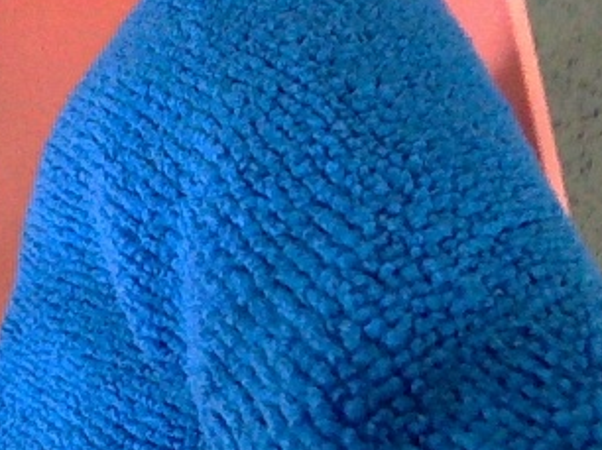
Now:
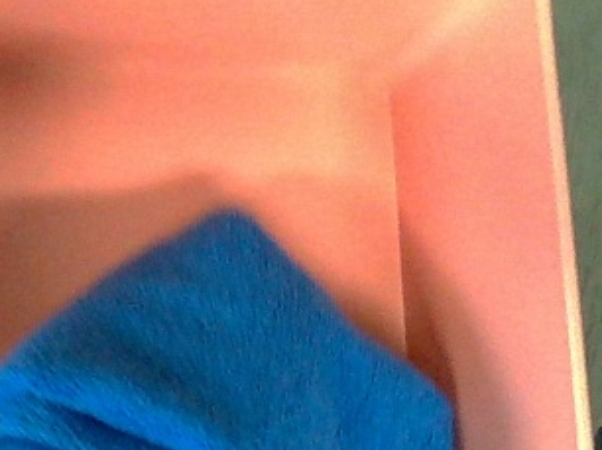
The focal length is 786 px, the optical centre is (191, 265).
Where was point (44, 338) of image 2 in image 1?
moved
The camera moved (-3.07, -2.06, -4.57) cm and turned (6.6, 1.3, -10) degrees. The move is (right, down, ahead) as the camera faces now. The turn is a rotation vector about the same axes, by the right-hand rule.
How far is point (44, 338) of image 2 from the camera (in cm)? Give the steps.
Match in image 1: it moved, so can't triangulate
Depth by eye ≈ 23.2 cm
